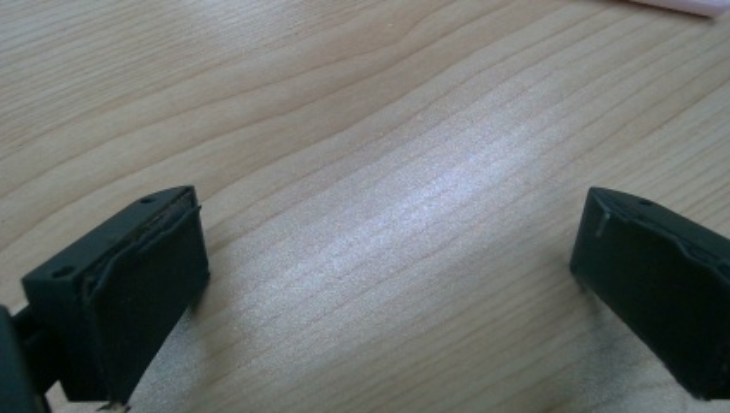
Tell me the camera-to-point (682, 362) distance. Somewhere near 6.3 cm.
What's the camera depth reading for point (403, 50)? About 12.6 cm from the camera.
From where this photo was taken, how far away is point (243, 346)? I'd estimate 9.1 cm.
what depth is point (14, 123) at Maybe 11.3 cm.
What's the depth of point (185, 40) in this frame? It's roughly 12.7 cm from the lens.
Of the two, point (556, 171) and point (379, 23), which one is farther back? Point (379, 23) is further.
